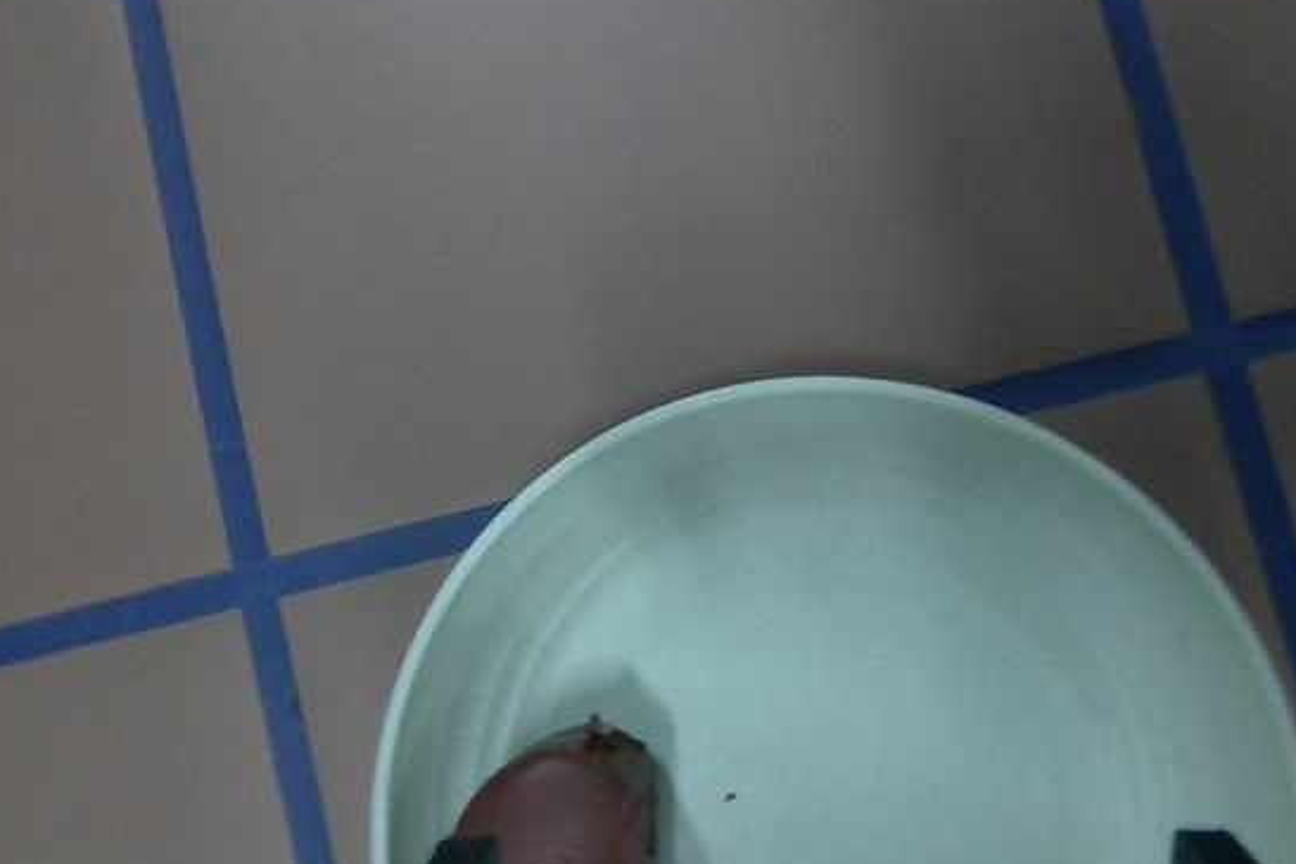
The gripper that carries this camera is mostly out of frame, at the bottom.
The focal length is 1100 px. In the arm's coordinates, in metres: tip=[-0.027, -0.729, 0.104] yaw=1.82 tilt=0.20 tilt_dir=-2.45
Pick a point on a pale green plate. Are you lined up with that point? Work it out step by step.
Pale green plate: at (934, 675)
Spot straight below the gripper: (831, 739)
Error right in the picture ≈ 0.023 m
Error up in the picture ≈ 0.015 m
Picture right, in the arm's axes = (cos(yaw), sin(yaw)) = (cos(1.82), sin(1.82)) = (-0.247, 0.969)
Picture up, in the arm's axes = (-sin(yaw), cos(yaw)) = (-0.969, -0.247)
Move = error right × picture right + error up × picture up = 0.023 × (-0.247, 0.969) + 0.015 × (-0.969, -0.247) = (-0.020, 0.019) m
Goal = tip + move = (-0.027, -0.729) + (-0.020, 0.019) = (-0.047, -0.710) m
Length of the move = √((-0.020)² + 0.019²) = 0.028 m
Lined up (within 0.02 m)? 0.028 ≥ 0.02, so no
